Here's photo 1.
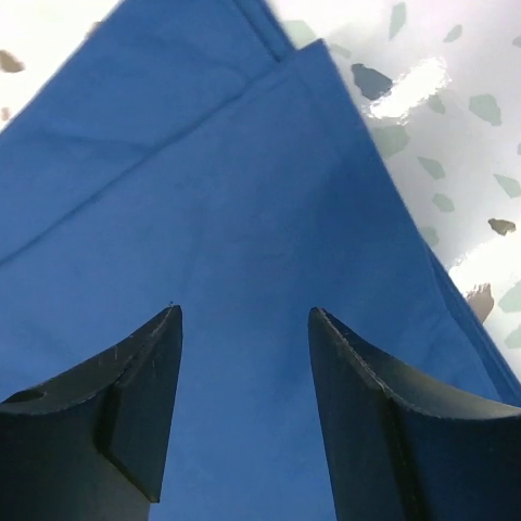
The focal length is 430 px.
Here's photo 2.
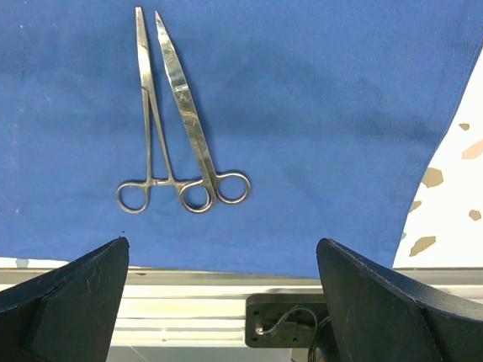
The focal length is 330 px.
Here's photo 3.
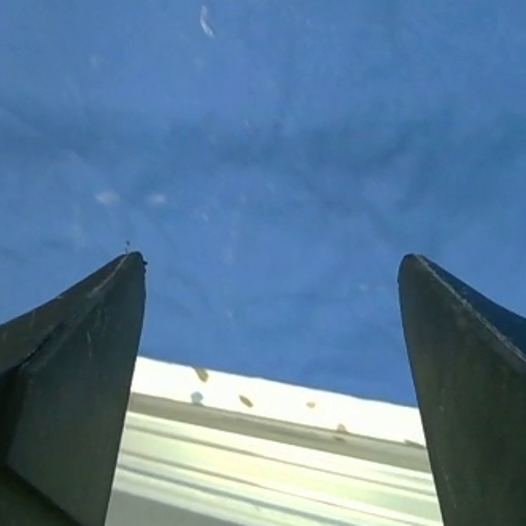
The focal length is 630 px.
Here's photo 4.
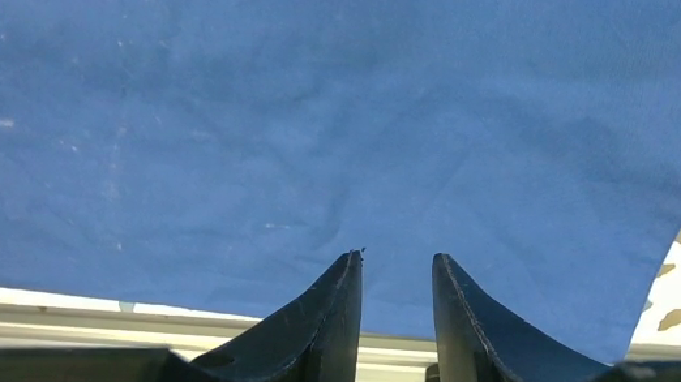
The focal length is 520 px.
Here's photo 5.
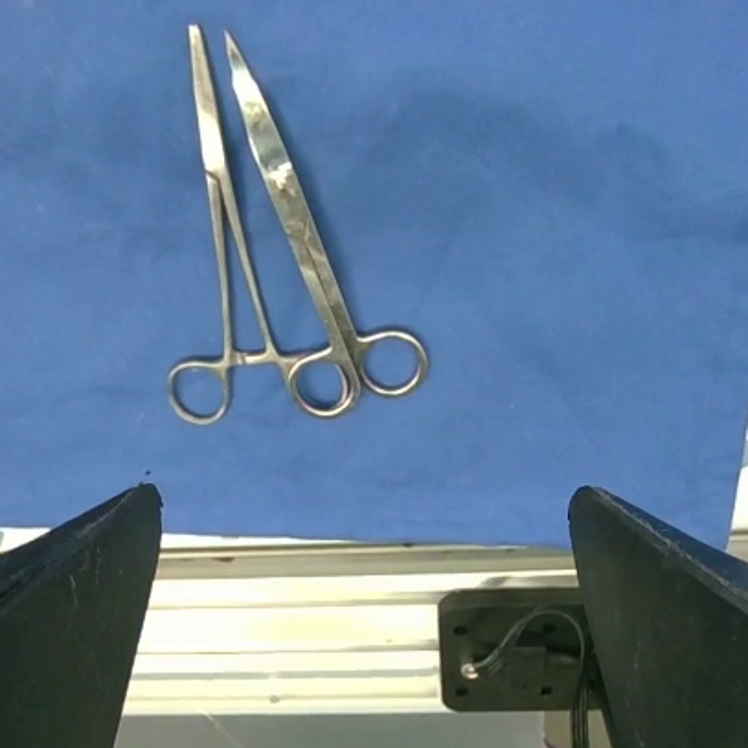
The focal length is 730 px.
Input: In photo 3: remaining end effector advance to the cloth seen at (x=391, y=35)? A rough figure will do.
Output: around 166 mm
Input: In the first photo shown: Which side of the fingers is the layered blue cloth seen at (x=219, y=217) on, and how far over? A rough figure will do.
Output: left 14 mm
